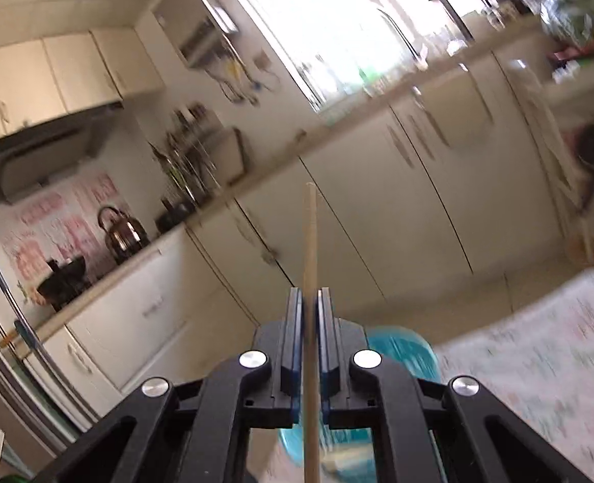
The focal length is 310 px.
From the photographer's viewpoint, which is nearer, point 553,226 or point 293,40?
point 553,226

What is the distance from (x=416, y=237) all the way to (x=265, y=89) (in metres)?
1.12

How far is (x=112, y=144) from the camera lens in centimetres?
179.2

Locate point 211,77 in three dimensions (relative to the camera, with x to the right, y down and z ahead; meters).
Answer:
(-0.517, -0.953, 1.617)

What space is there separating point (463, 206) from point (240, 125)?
1302 mm

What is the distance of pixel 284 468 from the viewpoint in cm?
33.6

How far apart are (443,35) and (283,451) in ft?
5.12

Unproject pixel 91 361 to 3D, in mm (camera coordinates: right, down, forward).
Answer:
(-777, 465, 935)

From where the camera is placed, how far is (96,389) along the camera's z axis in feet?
2.97

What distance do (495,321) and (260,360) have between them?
101.7 centimetres

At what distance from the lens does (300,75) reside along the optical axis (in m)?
1.48

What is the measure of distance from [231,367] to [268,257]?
4.092 feet

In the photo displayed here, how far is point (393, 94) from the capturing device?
2.725ft

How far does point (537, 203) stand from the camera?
0.78 metres

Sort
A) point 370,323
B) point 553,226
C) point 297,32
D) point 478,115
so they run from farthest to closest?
point 297,32 → point 370,323 → point 553,226 → point 478,115

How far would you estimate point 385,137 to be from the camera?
90.8 cm

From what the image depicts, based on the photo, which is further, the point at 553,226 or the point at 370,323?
the point at 370,323

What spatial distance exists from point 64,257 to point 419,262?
69.10 inches

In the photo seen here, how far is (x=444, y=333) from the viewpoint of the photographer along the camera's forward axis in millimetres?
954

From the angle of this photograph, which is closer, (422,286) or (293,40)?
(422,286)

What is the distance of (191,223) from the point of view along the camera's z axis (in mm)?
1471

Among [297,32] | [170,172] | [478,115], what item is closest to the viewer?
[478,115]

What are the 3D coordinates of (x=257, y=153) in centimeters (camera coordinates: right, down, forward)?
(-23.2, -50.3, 173.7)
